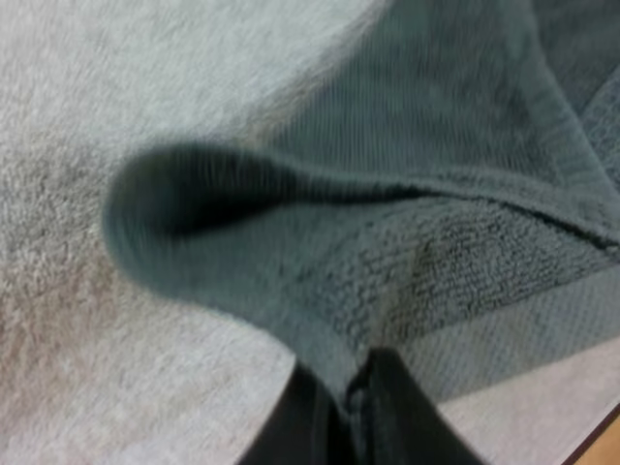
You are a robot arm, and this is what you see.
depth check: the point at (432,175) beyond the point at (66,305)? Reply YES or NO. -> YES.
camera to the point at (157,52) distance pls -> 260 mm.
Looking at this photo, is the point at (498,420) farther from the camera than the point at (108,294)? Reply YES or NO. -> YES.
From the camera, how far is the point at (13,417)? -> 231 mm.
How long would a straight line from the point at (66,305) to the point at (13,417) be? -> 46 mm.
